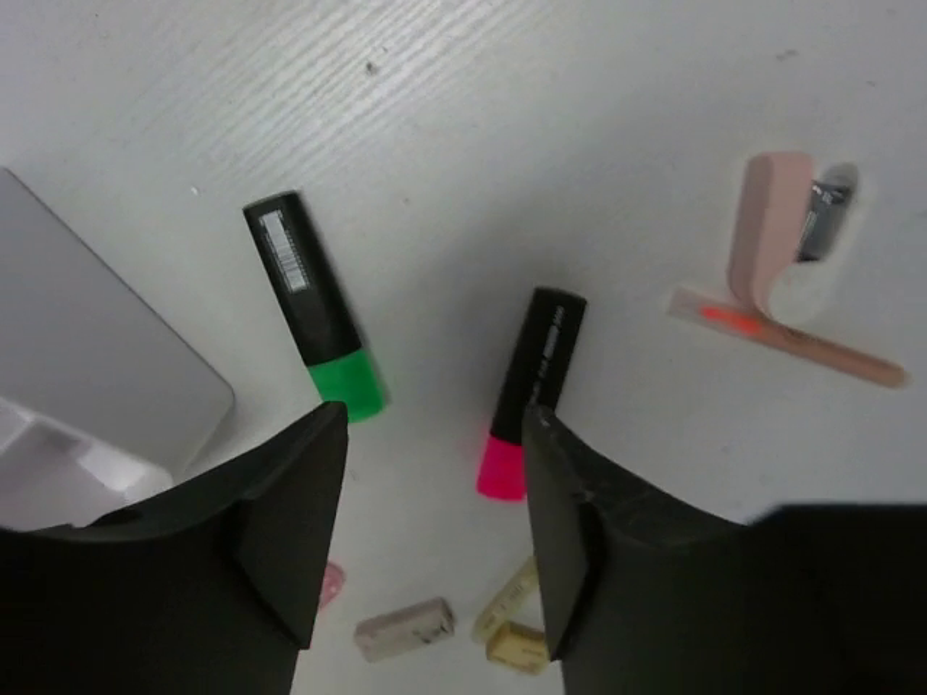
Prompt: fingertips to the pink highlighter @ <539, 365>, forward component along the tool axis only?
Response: Still 7.5cm.

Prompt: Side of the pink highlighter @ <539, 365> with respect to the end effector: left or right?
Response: For the pink highlighter @ <539, 365>, it's right.

